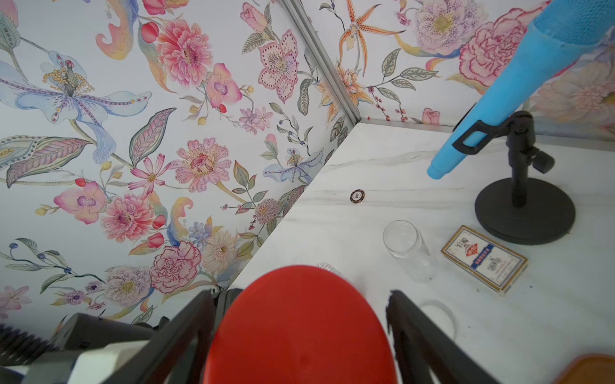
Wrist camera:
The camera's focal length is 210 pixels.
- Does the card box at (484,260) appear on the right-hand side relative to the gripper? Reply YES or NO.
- YES.
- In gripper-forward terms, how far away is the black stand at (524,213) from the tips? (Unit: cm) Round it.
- 22 cm in the pointing direction.
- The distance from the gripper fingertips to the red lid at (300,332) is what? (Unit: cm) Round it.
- The red lid at (300,332) is 2 cm away.
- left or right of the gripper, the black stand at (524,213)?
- That's right.
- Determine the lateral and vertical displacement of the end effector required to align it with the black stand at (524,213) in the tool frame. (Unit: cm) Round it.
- Move 35 cm right and 10 cm down.
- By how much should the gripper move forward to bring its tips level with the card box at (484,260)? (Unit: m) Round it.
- That'd be 0.19 m.
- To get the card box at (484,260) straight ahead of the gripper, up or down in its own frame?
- The gripper should go down.
